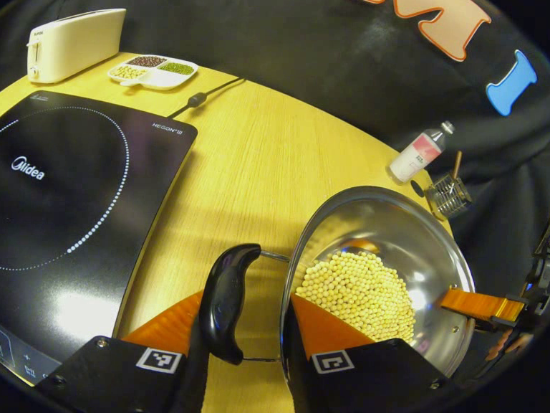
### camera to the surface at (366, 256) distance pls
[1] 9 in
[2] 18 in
1

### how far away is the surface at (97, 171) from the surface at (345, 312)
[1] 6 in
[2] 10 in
2

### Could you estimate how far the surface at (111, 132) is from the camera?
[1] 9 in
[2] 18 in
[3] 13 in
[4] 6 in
4

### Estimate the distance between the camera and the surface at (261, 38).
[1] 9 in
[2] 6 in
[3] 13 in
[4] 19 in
3

